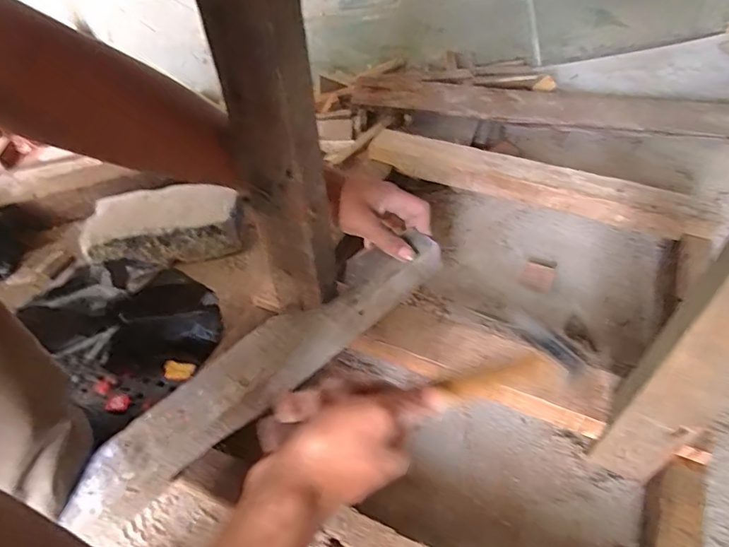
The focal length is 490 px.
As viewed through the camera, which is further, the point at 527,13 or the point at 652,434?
the point at 527,13

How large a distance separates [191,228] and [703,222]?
2.211 ft

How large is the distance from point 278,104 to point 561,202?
456mm

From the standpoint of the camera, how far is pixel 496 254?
70.2cm

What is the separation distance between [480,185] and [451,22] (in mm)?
492

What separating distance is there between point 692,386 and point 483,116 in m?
0.630

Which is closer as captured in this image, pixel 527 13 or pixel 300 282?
pixel 300 282

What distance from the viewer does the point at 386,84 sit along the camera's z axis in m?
0.949

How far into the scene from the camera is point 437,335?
0.527 meters

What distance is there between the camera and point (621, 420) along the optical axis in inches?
16.22

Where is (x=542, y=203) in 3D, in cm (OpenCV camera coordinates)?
(25.4, -9.9, 68.5)

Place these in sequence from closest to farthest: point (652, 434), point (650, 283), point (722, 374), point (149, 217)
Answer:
1. point (722, 374)
2. point (652, 434)
3. point (650, 283)
4. point (149, 217)

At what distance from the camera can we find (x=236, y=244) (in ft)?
2.386

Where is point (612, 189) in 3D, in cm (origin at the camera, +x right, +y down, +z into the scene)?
(33.7, -11.4, 64.8)

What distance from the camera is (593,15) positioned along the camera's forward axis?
106.0cm

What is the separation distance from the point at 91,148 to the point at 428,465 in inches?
16.51

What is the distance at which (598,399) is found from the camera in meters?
0.465

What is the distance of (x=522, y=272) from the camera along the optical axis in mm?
674

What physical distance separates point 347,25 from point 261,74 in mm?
775

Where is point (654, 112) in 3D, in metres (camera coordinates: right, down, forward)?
(0.534, -0.296, 0.872)

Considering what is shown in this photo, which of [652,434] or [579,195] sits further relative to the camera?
[579,195]

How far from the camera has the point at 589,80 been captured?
101.3 cm

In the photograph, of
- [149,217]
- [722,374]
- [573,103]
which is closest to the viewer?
[722,374]
